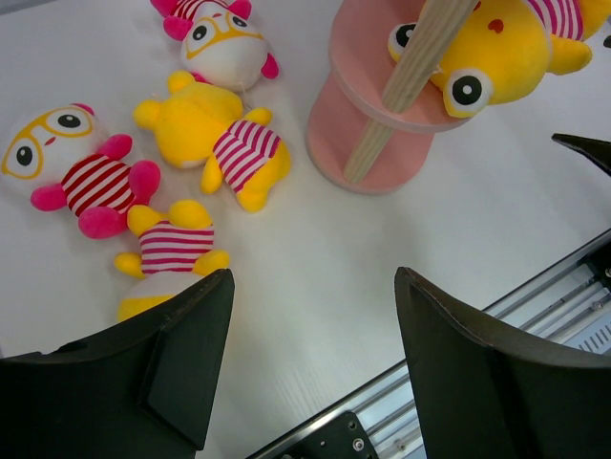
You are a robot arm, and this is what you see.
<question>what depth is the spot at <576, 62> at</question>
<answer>About 13 in from the camera.</answer>
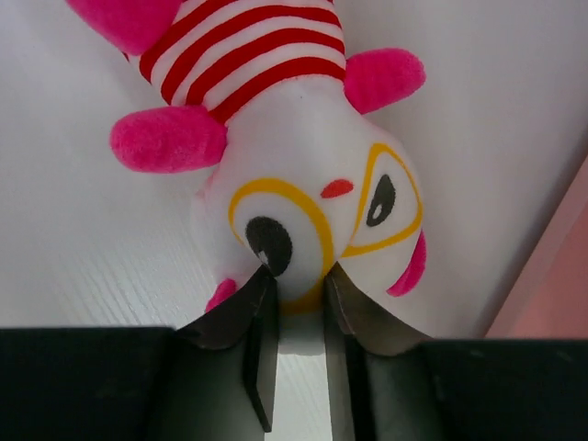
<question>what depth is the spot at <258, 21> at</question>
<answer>About 5 in from the camera.</answer>
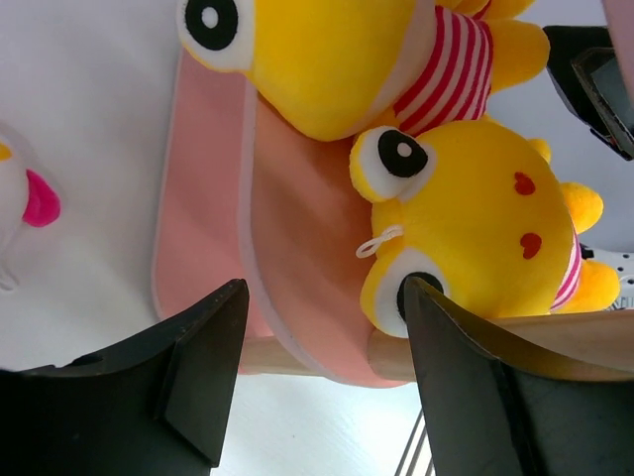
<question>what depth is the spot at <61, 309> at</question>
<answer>About 11 in from the camera.</answer>
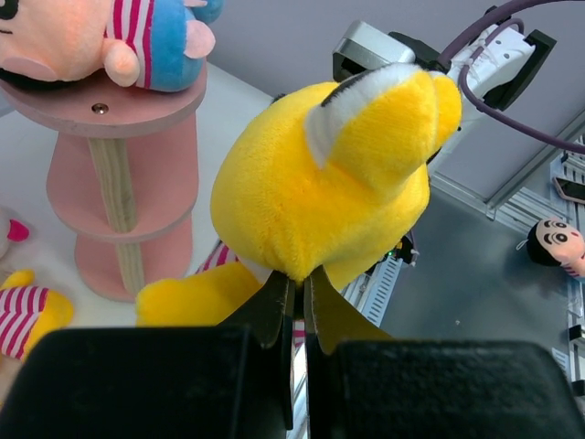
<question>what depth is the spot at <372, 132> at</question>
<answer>About 4 in from the camera.</answer>
